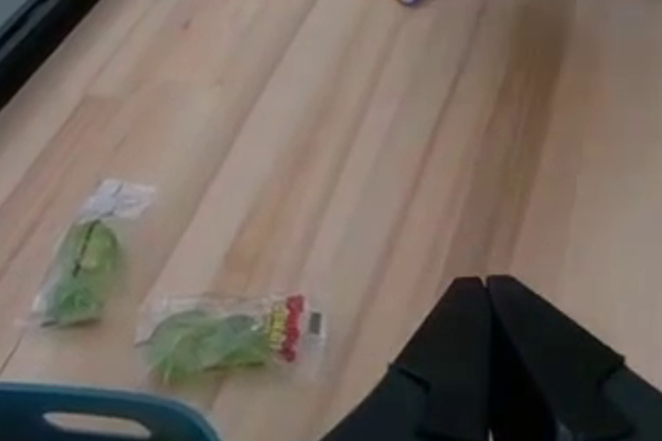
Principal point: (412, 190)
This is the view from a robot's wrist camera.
Prompt: With the camera at the origin and axes x right, y down, z forward, what are the coordinates of the small green packet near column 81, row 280 in cm?
Response: (-13.4, 3.7, 27.9)

